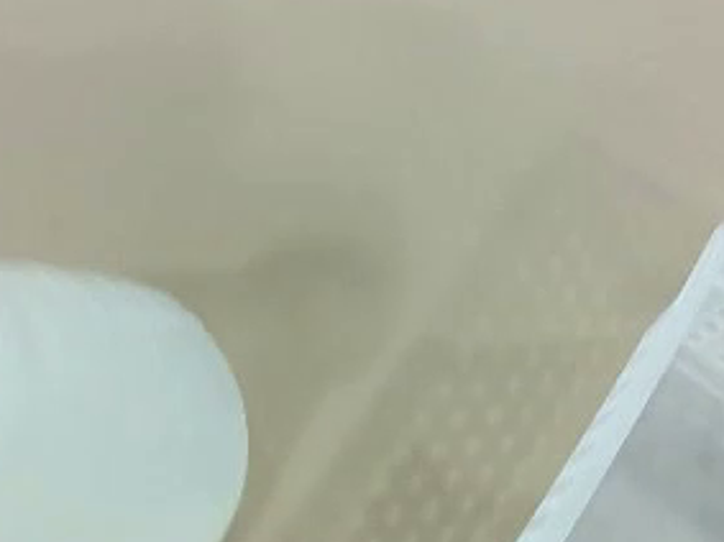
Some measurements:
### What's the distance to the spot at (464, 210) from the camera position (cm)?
31 cm

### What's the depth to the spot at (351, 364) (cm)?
29 cm

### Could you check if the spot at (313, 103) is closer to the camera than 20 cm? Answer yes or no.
No

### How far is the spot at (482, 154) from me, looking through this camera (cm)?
31 cm

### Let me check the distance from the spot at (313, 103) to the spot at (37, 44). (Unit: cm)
10 cm

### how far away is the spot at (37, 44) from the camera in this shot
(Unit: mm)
317 mm

